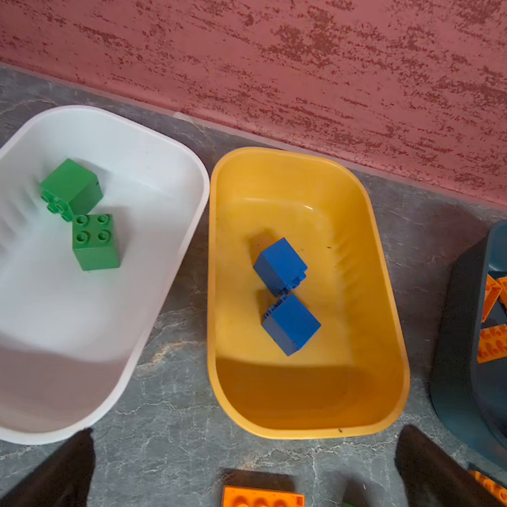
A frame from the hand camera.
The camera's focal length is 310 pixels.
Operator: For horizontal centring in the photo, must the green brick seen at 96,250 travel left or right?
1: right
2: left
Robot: 1: right
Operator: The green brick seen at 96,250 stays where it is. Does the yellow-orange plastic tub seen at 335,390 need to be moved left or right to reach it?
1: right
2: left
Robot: 2: left
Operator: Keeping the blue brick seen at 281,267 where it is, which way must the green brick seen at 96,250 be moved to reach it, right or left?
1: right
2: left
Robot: 1: right
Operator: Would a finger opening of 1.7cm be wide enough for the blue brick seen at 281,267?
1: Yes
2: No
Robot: 2: No
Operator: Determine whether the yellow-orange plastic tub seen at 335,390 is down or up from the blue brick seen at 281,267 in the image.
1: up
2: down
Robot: 2: down
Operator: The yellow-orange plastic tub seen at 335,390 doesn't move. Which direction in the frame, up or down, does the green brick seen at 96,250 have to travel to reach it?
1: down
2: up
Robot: 1: down
